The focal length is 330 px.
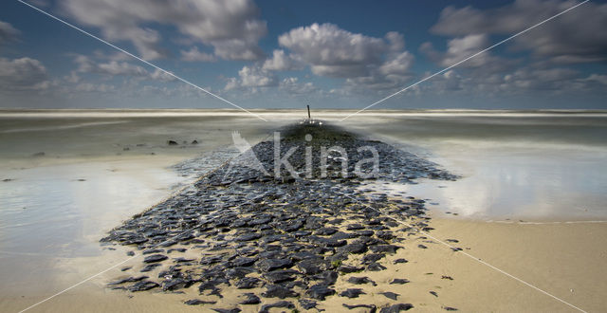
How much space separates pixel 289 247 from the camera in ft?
16.6

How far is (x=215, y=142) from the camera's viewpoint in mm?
24688

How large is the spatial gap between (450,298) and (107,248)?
4955 millimetres

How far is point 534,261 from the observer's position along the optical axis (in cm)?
452

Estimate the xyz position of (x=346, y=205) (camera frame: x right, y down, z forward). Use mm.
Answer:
(980, 1109, 7539)

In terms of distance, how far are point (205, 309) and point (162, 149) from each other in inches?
703

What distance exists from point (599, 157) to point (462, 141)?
29.7 feet

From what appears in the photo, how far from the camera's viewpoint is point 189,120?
182ft

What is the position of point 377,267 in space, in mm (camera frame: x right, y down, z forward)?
(973, 1475, 4395)

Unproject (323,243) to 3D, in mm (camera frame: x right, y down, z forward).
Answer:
(321, 1367, 5230)

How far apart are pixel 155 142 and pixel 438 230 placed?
2219cm

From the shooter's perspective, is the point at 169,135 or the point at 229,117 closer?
the point at 169,135

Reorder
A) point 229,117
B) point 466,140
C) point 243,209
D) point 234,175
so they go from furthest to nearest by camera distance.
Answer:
1. point 229,117
2. point 466,140
3. point 234,175
4. point 243,209

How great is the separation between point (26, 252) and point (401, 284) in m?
5.62

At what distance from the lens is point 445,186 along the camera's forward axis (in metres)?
9.68

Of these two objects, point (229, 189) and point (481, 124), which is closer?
point (229, 189)

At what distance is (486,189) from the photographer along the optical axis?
30.8ft

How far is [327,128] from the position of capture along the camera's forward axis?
36.8 meters

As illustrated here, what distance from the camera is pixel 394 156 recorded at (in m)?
16.5

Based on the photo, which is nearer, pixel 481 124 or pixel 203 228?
pixel 203 228

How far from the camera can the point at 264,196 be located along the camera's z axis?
8383mm

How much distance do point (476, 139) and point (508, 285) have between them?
24.7 m

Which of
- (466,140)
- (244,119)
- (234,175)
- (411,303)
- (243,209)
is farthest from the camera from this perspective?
(244,119)
